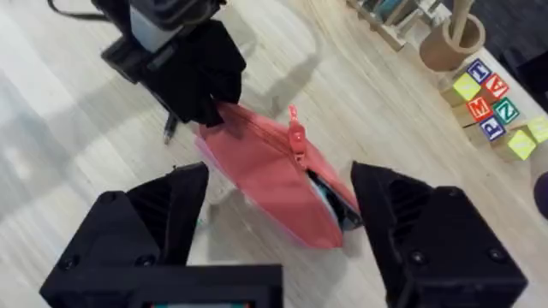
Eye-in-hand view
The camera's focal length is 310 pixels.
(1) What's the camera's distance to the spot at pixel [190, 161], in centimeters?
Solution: Approximately 40.1 centimeters.
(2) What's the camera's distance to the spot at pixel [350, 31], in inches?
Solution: Around 17.8 inches.
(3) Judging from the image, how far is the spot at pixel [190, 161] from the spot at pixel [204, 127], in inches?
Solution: About 2.7 inches apart.
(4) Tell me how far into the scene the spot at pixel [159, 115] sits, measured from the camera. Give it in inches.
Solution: Depth: 16.0 inches.
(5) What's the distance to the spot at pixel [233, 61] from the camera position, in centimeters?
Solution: 29.8 centimeters or so.
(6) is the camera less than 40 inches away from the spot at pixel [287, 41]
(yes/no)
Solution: Yes.
